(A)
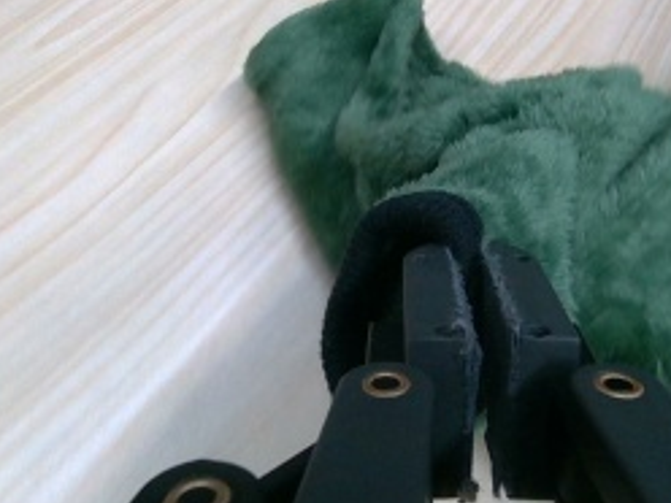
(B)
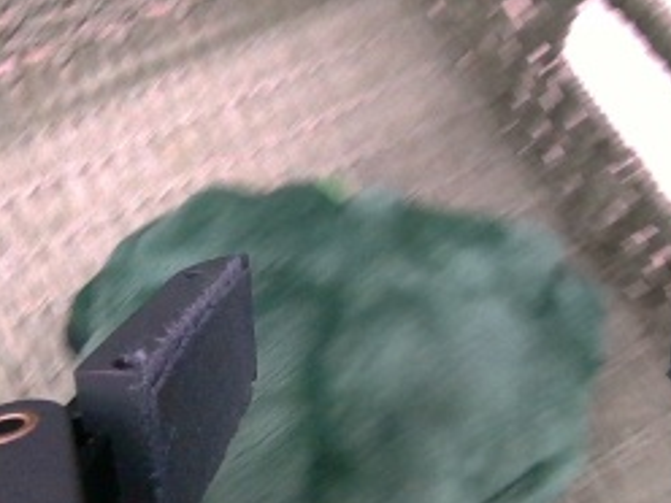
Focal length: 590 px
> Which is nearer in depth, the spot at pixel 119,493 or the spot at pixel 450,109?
The spot at pixel 119,493 is closer.
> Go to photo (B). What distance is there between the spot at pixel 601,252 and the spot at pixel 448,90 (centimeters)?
Just about 9.6 cm.
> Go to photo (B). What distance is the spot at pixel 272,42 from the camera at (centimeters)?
Approximately 27.4 cm.
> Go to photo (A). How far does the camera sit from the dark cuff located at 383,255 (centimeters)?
Roughly 11.5 cm.
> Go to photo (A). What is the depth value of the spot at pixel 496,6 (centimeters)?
I'd estimate 28.1 cm.
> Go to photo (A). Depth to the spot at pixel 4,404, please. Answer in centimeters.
Roughly 17.9 cm from the viewpoint.
